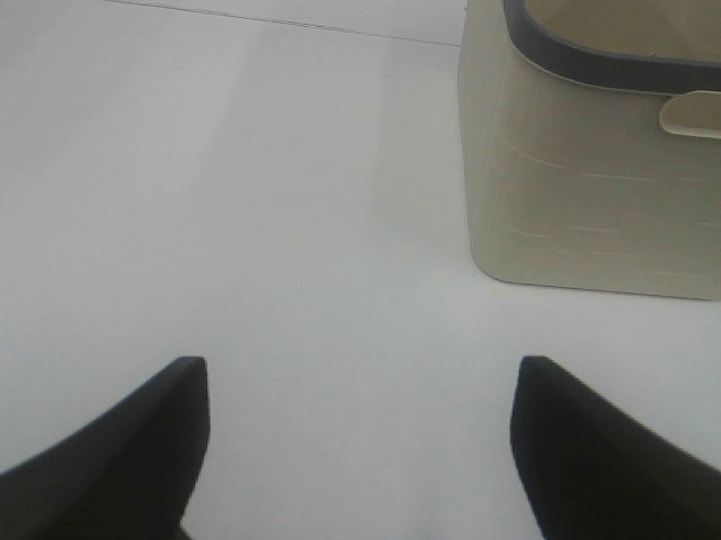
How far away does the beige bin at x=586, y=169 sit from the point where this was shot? 13.7 inches from the camera.
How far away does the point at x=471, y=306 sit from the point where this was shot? 16.7 inches from the camera.
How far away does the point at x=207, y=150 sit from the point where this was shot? 20.2 inches from the camera.
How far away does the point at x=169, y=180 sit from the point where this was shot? 19.1 inches from the camera.
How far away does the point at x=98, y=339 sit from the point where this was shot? 15.3 inches from the camera.
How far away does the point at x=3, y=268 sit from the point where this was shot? 16.4 inches from the camera.
